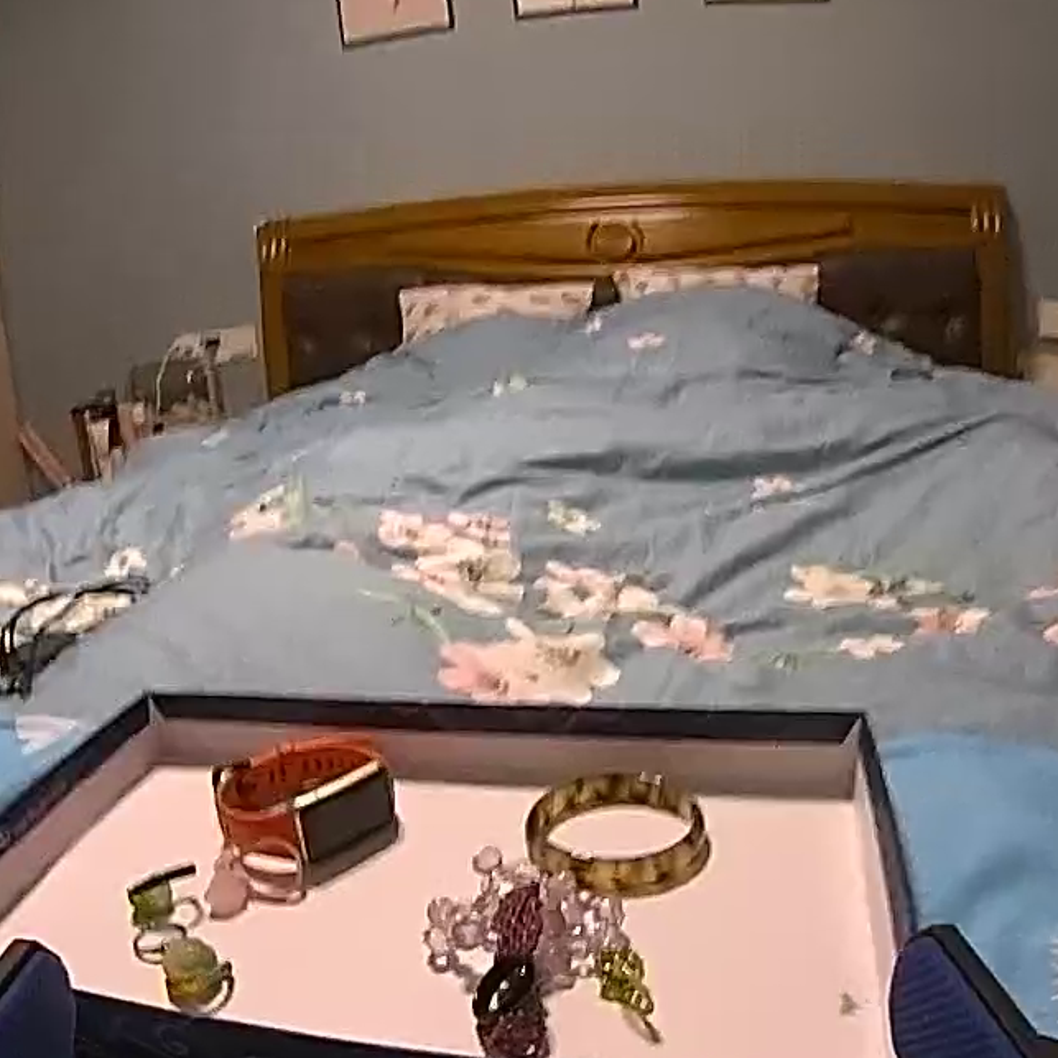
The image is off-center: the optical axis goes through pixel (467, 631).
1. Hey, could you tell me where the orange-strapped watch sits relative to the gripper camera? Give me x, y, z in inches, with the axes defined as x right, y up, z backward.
[-2.1, -1.8, -13.5]
